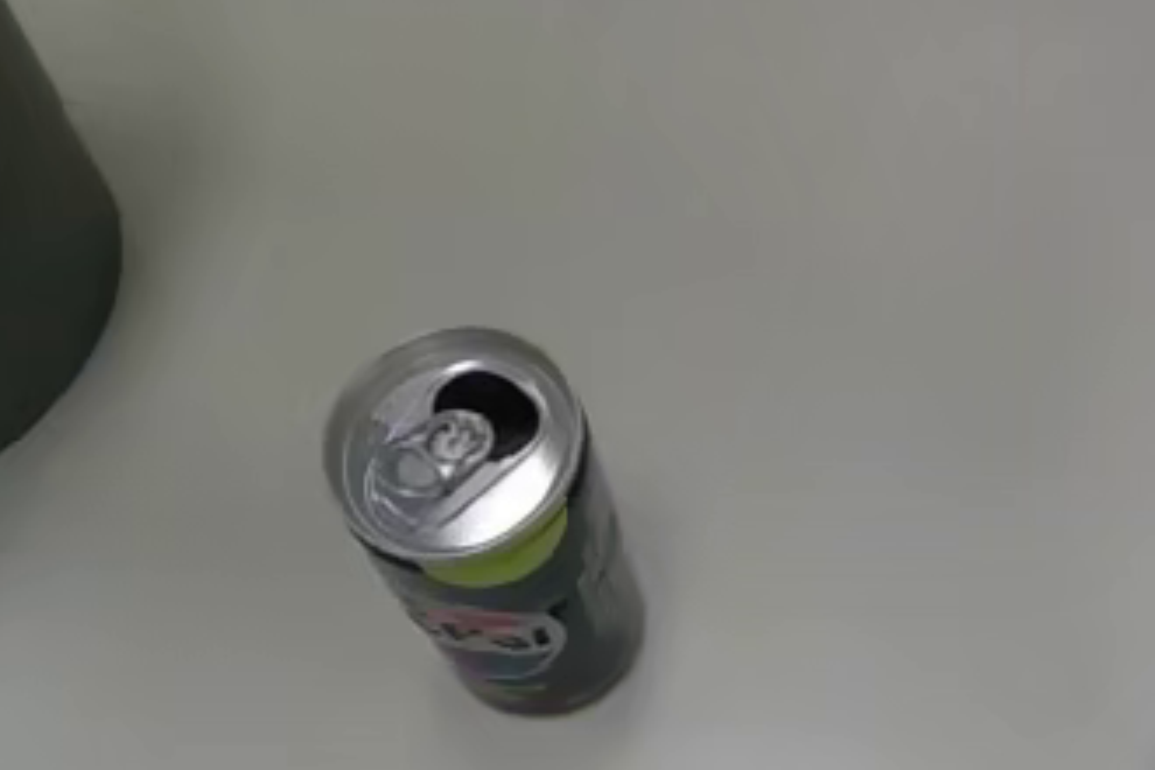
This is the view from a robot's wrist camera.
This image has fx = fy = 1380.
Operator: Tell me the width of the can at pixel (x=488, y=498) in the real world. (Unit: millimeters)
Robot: 49 millimeters.
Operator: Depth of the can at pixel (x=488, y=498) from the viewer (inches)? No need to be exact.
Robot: 10 inches.
